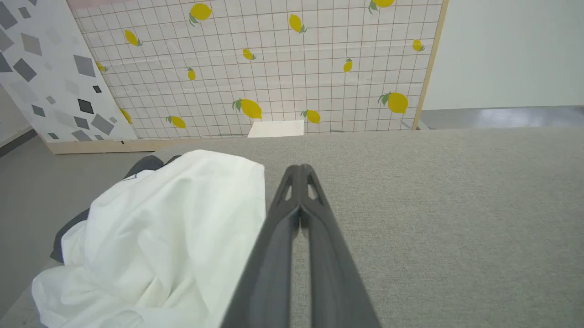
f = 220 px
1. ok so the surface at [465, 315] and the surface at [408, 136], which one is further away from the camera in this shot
the surface at [408, 136]
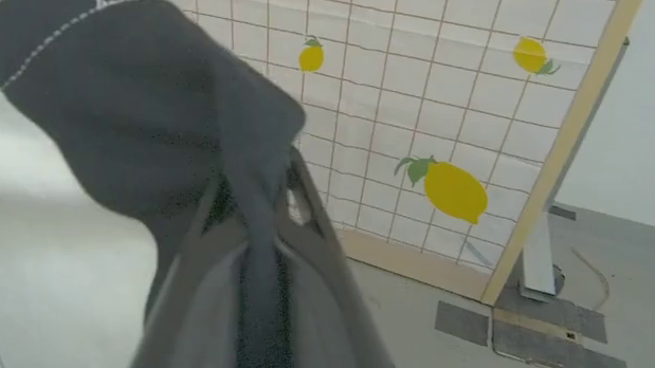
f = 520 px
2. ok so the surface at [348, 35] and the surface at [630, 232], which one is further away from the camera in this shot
the surface at [630, 232]
